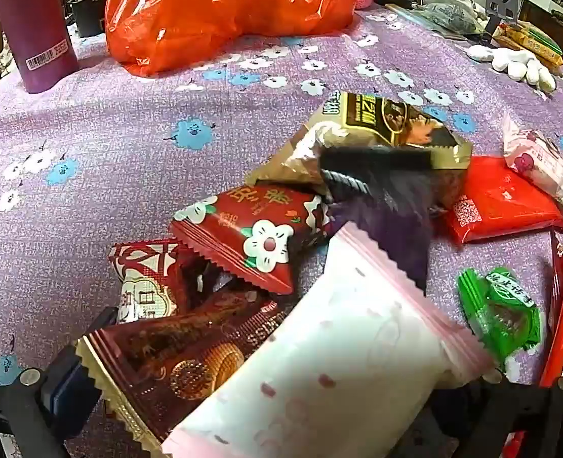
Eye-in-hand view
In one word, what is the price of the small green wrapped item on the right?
Unknown
Measure the straight-line distance from the pink-and-white pillow pack @ 327,373 to the surface at 359,39.
29.0 cm
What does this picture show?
A gripper is close to a pile of colorful wrapped snacks or candies on a purple patterned cloth, with other items around the edges.
Next: depth of the surface at 359,39 minus depth of the surface at 222,230.
14.3 cm
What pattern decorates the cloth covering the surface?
It has white flowers and blue blob-like shapes scattered across it.
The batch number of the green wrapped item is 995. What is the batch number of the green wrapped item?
Its batch number is 995.
